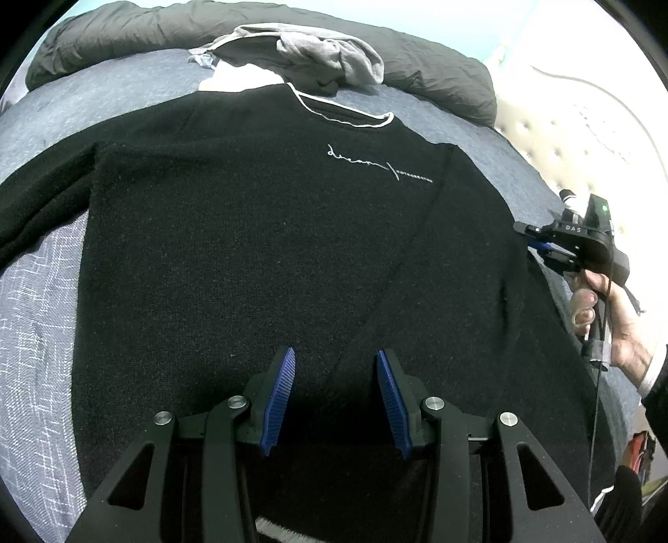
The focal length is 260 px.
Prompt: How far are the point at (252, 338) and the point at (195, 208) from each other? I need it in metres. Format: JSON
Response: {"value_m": 0.085}

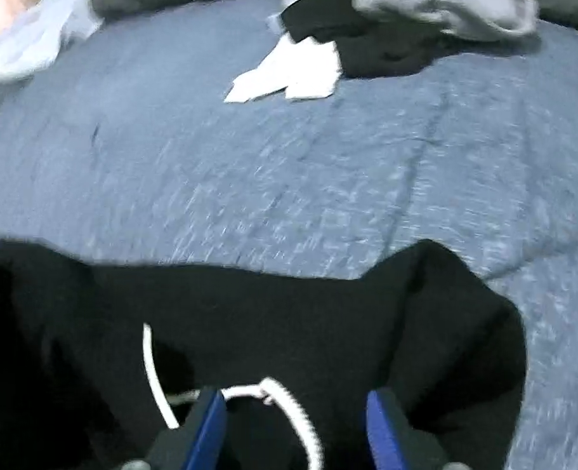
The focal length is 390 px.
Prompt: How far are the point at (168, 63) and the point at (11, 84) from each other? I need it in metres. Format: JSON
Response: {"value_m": 0.638}

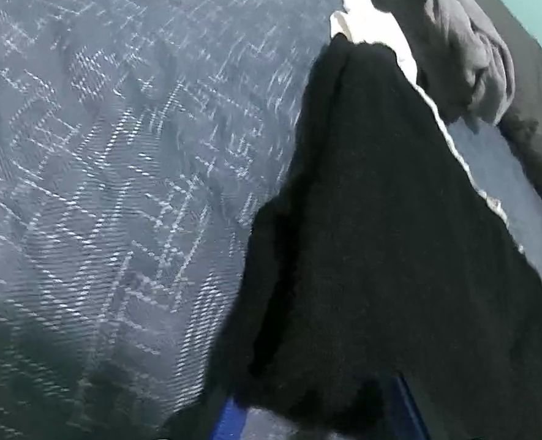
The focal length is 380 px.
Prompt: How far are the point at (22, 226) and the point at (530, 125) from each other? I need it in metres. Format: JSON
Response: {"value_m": 0.997}

